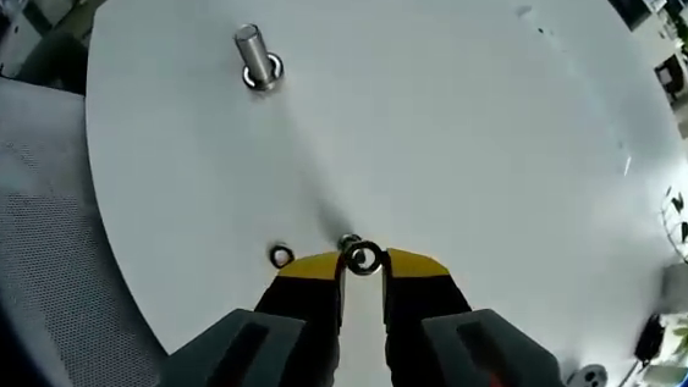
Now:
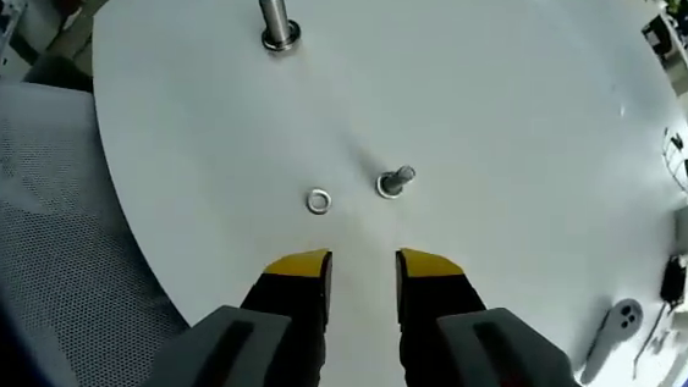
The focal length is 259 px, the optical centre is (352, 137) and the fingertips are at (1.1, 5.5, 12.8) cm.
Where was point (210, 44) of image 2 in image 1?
[194, 70]
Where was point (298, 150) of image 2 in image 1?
[266, 200]
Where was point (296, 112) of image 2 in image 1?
[268, 160]
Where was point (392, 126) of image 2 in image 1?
[367, 184]
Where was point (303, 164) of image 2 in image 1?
[270, 215]
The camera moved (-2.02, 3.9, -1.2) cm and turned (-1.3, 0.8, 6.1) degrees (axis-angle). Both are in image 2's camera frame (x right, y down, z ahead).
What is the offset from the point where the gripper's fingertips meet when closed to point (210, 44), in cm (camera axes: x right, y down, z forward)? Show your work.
Match in image 1: (194, 70)
Lens distortion: too large to triangulate
Depth ≈ 22.1 cm
Right of the camera ≈ -14.3 cm
Down from the camera ≈ -9.5 cm
From the fingertips = (right, down, depth) - fingertips = (-14.3, -9.5, 22.1) - (1.1, 5.5, 12.8) = (-15.4, -15.0, 9.3) cm
Is that point where the fingertips would close? no
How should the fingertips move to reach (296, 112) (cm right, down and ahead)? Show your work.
Match in image 1: (268, 160)
Lens distortion: small
With the camera's turn undone = (268, 160) rotated by (1.3, -0.8, -6.1) degrees = (267, 163)
Shift in y = 163 - 112 = 51 px
Pixels from centre = 163 - 137 = 26 px
Depth = (focal length * move down - pixels from centre * move ahead) / shift = (259 * 3.9 - 26 * (-1.2)) / 51 = (1010.1 - (-31.2)) / 51 = 1041.3 / 51 = 20.4 cm
Right of the camera = (x - centre x) * depth / focal length = (296 - 352) * 20.4 / 259 = -4.4 cm
Down from the camera = (y - centre y) * depth / focal length = (112 - 137) * 20.4 / 259 = -2.0 cm
From the fingertips = (right, down, depth) - fingertips = (-4.4, -2.0, 20.4) - (1.1, 5.5, 12.8) = (-5.5, -7.5, 7.6) cm
Is that point where the fingertips would close? no
